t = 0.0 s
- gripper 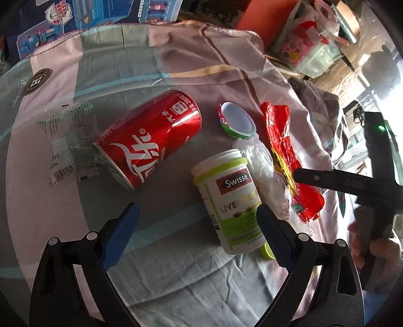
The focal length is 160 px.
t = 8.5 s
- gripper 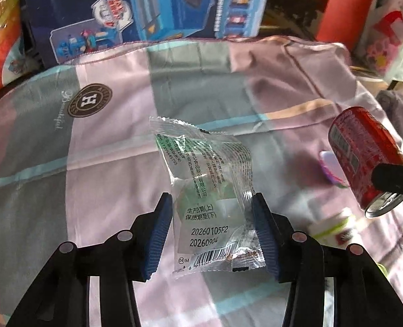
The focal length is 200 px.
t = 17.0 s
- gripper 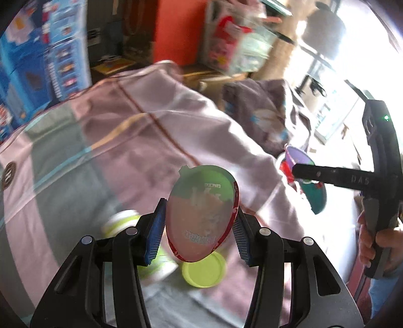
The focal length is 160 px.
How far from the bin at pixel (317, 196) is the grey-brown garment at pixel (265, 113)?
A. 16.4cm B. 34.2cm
B.
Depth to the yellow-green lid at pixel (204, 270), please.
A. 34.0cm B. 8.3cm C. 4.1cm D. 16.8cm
D.
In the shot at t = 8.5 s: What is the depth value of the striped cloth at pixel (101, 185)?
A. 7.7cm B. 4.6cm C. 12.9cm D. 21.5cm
D.
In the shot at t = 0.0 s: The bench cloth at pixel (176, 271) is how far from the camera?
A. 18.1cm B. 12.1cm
B.
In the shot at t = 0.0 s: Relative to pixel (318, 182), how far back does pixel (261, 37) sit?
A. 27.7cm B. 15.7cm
A.
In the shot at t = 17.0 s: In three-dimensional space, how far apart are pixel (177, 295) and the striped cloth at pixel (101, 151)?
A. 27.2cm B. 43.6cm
A.
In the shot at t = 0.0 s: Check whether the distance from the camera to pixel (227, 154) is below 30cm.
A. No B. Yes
B.
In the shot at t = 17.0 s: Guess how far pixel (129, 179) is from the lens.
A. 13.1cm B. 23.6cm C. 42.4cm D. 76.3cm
B.
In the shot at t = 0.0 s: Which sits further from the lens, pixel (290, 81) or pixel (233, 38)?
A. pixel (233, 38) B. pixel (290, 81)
B.
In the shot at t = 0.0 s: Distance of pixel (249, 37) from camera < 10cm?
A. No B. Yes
A.
